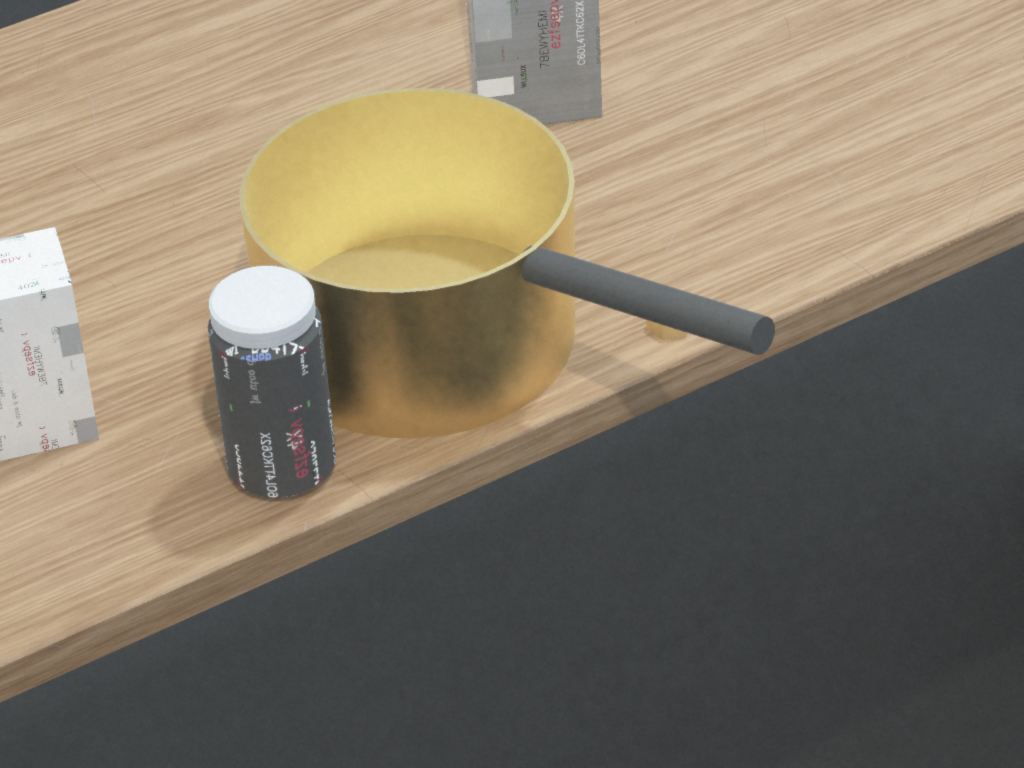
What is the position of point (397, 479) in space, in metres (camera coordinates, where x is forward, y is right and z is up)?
(1.821, -0.067, -0.056)

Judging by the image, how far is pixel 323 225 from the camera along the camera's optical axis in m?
1.958

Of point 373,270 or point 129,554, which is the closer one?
point 129,554

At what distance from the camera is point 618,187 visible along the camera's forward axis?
202.4 centimetres

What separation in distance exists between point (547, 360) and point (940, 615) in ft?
4.152

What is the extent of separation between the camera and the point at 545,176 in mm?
1903

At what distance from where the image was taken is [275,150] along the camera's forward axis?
1.891 meters

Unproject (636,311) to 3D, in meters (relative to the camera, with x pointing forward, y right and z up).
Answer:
(1.742, 0.070, 0.041)

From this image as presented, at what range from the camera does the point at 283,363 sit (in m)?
1.741

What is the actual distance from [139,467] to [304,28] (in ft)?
1.506

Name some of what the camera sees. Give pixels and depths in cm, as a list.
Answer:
- jar (271, 381): 174.7 cm

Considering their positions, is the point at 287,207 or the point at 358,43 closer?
the point at 287,207

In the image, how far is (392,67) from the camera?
2.138m

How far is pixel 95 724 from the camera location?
2978 mm

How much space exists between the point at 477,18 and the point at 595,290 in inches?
12.74

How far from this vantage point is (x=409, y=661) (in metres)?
3.023

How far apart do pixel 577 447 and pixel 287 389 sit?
59.35 inches

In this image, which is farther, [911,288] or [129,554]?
[911,288]
